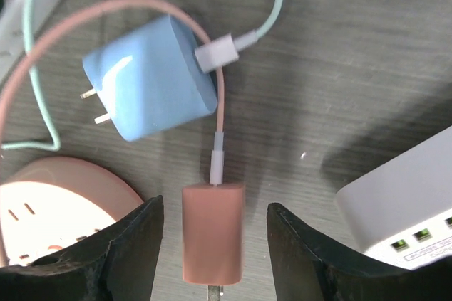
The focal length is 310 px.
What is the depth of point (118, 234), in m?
0.097
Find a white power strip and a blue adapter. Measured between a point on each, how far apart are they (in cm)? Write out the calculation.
White power strip: at (433, 204), depth: about 11.7 cm
Blue adapter: at (152, 85), depth: about 12.5 cm
Offset across the image: about 11.9 cm
Depth offset = 12.5 - 11.7 = 0.8 cm
Total distance = sqrt(offset across the image^2 + depth offset^2) = sqrt(11.9^2 + 0.8^2) = 11.9 cm
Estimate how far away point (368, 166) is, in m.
0.157
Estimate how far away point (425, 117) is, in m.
0.142
